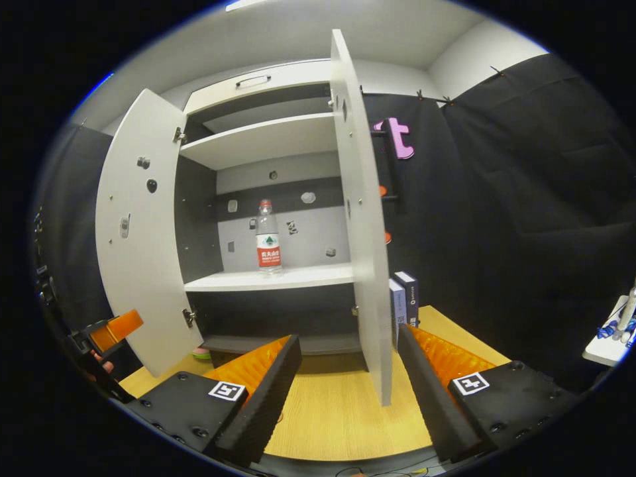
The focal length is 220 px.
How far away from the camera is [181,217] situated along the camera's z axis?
0.564m

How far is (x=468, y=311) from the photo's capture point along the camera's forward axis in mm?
929

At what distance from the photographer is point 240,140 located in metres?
0.546

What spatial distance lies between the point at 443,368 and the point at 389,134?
115.2 centimetres

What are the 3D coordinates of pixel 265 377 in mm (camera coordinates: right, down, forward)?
(-30, 82, 87)

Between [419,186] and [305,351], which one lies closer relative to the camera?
[305,351]

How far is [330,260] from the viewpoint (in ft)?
2.621

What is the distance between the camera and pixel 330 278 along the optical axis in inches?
18.50

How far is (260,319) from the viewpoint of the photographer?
2.547ft

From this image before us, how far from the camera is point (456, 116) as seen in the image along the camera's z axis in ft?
2.858

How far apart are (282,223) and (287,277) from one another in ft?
1.044

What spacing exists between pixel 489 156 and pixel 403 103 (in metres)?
0.629

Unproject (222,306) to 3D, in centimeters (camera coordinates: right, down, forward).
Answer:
(-40.5, 31.2, 78.1)

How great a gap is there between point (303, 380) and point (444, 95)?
6.345 ft

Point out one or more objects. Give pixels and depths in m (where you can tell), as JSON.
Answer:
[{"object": "bottle", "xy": [268, 236], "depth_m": 0.603}, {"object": "white side table", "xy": [609, 348]}]

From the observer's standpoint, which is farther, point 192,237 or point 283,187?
point 283,187

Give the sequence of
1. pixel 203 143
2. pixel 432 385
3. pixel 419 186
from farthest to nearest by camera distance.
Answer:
pixel 419 186
pixel 203 143
pixel 432 385

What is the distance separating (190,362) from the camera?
568mm
